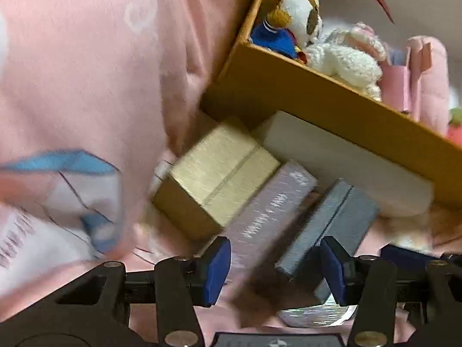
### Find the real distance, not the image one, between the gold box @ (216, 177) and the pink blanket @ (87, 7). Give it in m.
0.110 m.

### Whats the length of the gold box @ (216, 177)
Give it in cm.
7.3 cm.

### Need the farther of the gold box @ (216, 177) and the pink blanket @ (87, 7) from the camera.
The gold box.

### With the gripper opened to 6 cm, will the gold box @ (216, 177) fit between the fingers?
Yes.

